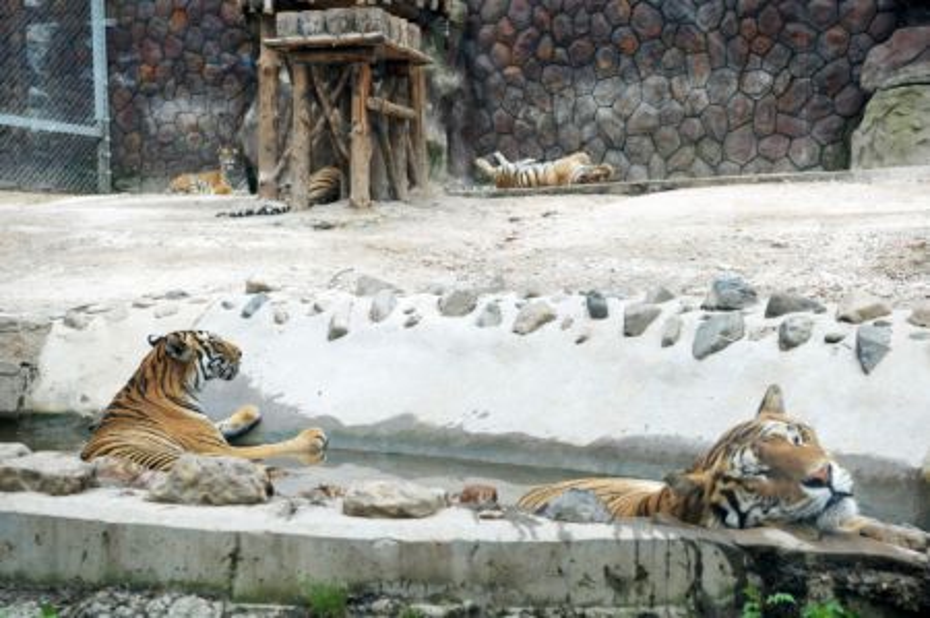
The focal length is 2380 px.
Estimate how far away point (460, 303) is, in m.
11.31
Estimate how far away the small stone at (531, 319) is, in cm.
1075.0
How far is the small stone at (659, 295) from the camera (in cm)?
1065.6
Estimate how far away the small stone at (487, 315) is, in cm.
1098.4
